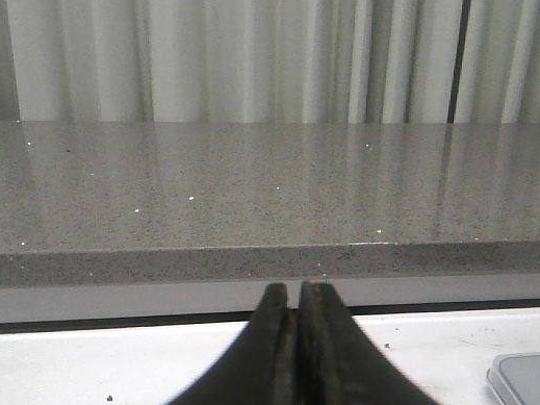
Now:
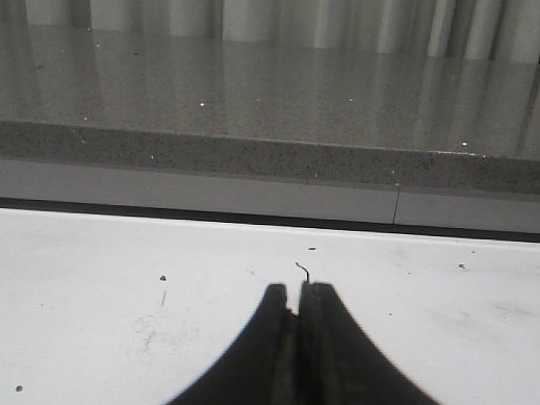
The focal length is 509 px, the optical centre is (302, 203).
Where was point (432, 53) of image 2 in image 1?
[352, 119]
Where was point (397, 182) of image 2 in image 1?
[324, 273]
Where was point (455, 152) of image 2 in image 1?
[371, 242]
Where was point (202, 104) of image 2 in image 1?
[137, 210]
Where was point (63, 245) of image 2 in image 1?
[9, 373]
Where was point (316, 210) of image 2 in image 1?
[253, 304]
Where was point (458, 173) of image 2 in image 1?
[376, 259]
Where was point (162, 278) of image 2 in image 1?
[109, 398]
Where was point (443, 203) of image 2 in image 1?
[367, 286]
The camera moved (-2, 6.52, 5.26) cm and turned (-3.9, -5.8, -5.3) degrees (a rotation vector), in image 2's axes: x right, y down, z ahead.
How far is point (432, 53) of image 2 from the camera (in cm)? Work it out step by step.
Same point in image 1: (352, 119)
Lens distortion: small
With the camera's turn undone = (352, 119) rotated by (3.9, 5.8, 5.3) degrees = (415, 89)
Disparity in y = 89 - 53 = 36 px
Pixels from centre = 89 - 203 = -114 px
Depth = (focal length · move down - pixels from centre · move ahead) / disparity = (509 · 6.52 - (-114) · 5.26) / 36 = (3318.68 - (-599.64)) / 36 = 3918.32 / 36 = 108.8 cm
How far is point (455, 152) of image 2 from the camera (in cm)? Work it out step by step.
Same point in image 1: (371, 242)
Lens distortion: small
With the camera's turn undone = (371, 242) rotated by (3.9, 5.8, 5.3) degrees = (422, 216)
Disparity in y = 216 - 152 = 64 px
Pixels from centre = 216 - 203 = 13 px
Depth = (focal length · move down - pixels from centre · move ahead) / disparity = (509 · 6.52 - 13 · 5.26) / 64 = (3318.68 - 68.38) / 64 = 3250.3 / 64 = 50.8 cm
